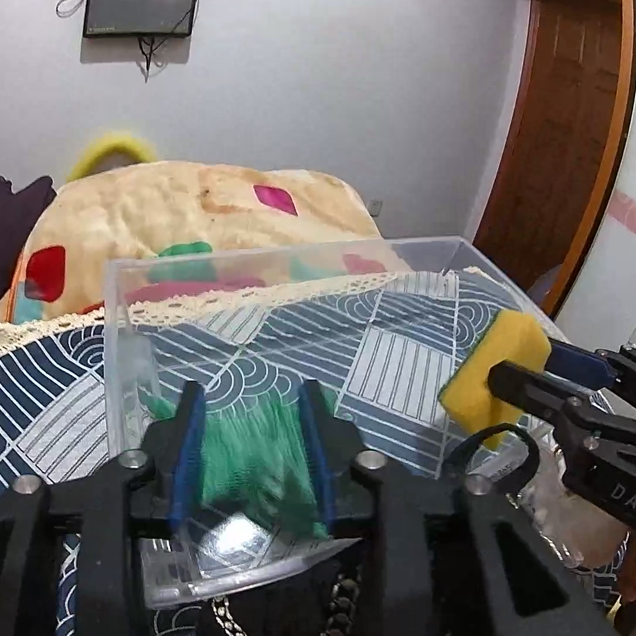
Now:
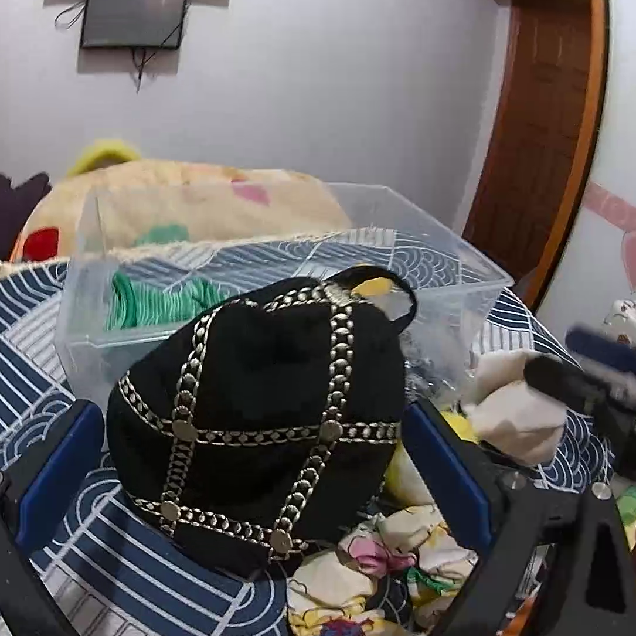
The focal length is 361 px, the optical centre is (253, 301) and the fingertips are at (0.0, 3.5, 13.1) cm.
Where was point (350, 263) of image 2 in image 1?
[417, 325]
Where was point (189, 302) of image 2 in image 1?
[252, 426]
